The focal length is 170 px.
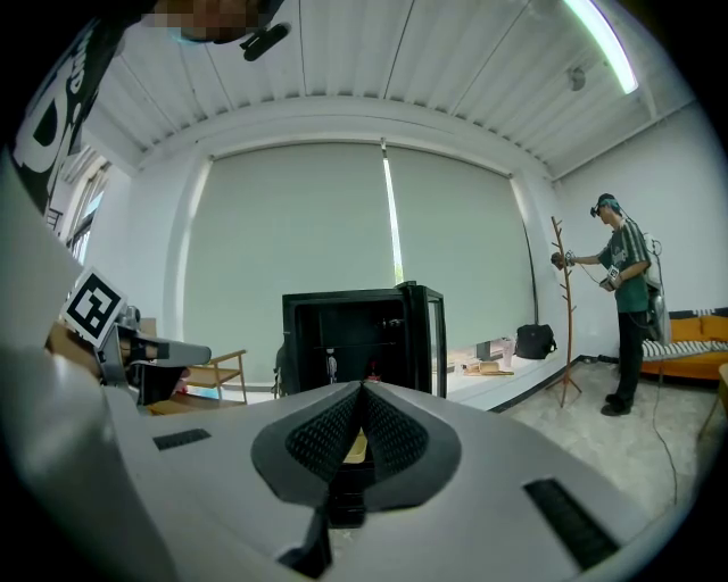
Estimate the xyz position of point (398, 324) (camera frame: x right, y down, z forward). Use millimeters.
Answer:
(104, 98, 512)

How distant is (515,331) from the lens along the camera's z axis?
4.763ft

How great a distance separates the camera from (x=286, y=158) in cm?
123.9

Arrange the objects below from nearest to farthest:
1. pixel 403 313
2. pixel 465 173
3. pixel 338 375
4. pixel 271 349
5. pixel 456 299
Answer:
pixel 403 313 < pixel 338 375 < pixel 271 349 < pixel 456 299 < pixel 465 173

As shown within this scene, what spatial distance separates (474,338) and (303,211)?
178.6 centimetres

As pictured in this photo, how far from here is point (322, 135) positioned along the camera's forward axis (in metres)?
1.25

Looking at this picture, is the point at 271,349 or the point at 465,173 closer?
the point at 271,349

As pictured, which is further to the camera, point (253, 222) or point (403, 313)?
point (253, 222)

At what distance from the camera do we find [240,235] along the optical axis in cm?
112.8

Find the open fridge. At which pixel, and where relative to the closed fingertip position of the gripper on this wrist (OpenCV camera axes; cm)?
(364, 335), offset (0.7, 14.7, 66.7)

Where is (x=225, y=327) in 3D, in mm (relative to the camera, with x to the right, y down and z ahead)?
(-1029, 262, 1053)

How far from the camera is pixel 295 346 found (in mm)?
451

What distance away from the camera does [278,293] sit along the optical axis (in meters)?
1.14

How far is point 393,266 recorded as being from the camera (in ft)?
4.20

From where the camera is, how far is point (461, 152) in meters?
1.45

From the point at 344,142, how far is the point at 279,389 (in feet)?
6.90

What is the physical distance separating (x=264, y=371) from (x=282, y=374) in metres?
0.32

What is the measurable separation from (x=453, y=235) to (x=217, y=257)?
1.98 metres
